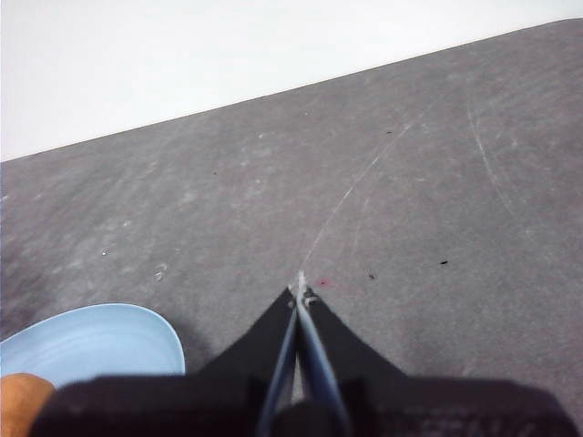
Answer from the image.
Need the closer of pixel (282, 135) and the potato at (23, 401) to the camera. potato at (23, 401)
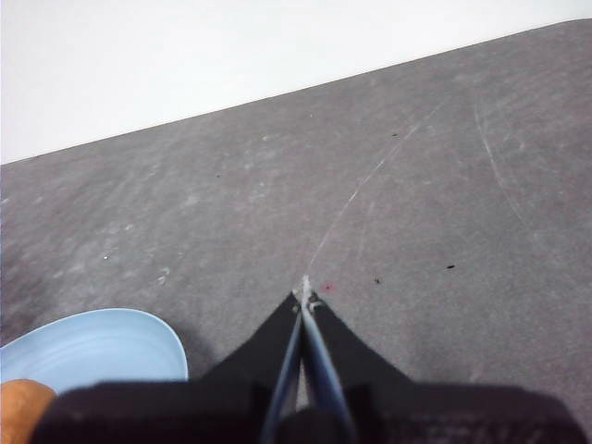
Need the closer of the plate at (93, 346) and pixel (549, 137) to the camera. plate at (93, 346)
